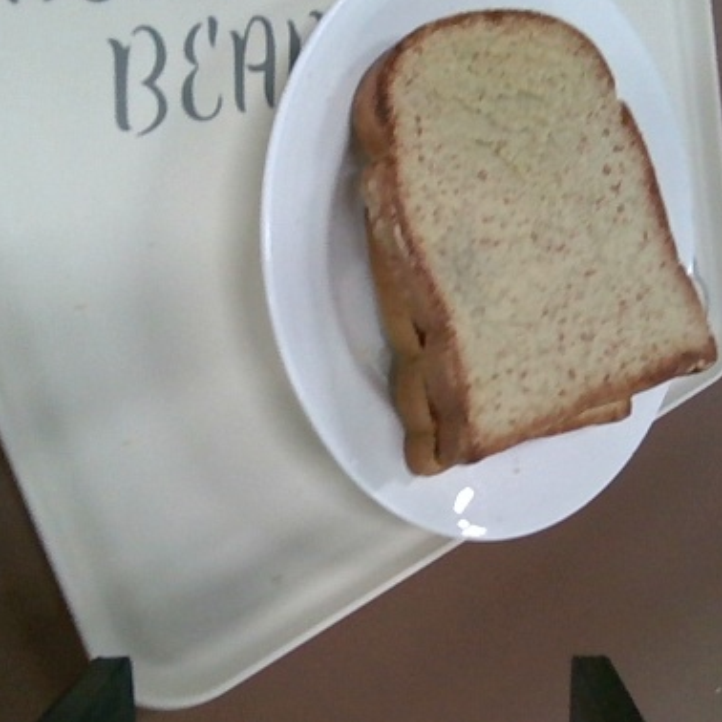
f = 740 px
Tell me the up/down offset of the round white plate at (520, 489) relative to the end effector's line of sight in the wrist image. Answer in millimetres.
up by 11 millimetres
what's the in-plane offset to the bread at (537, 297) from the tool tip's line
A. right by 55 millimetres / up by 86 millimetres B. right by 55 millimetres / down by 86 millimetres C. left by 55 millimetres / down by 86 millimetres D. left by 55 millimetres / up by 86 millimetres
A. right by 55 millimetres / up by 86 millimetres
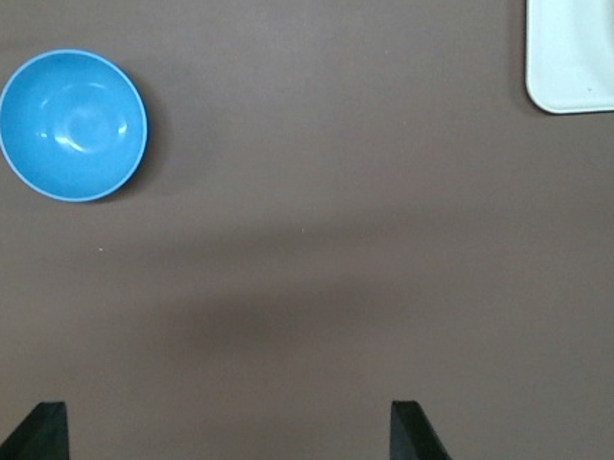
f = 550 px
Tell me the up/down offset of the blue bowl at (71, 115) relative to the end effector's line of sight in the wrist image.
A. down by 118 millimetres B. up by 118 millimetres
B. up by 118 millimetres
